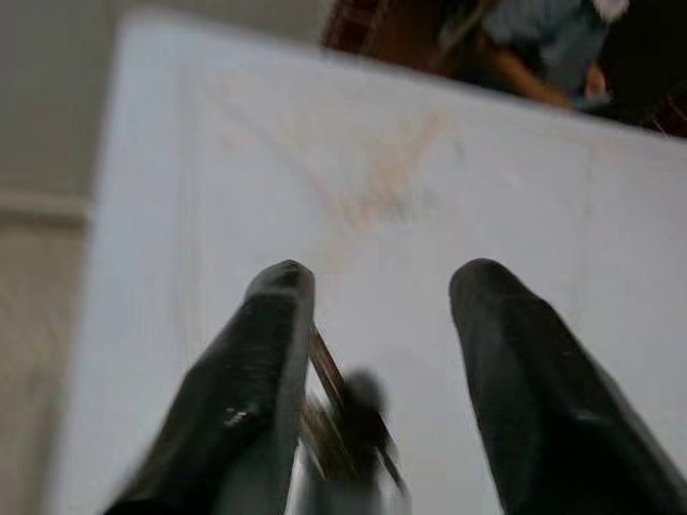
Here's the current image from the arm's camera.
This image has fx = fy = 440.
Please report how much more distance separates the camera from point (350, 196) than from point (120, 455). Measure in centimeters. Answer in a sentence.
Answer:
The range offset of point (350, 196) beyond point (120, 455) is 9 cm.
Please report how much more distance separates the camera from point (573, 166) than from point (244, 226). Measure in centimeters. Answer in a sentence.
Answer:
The range offset of point (573, 166) beyond point (244, 226) is 13 cm.
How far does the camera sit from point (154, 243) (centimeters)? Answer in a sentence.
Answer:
The distance from the camera to point (154, 243) is 15 cm.
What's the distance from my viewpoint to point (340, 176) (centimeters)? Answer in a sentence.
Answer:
The distance from the camera to point (340, 176) comes out to 20 cm.
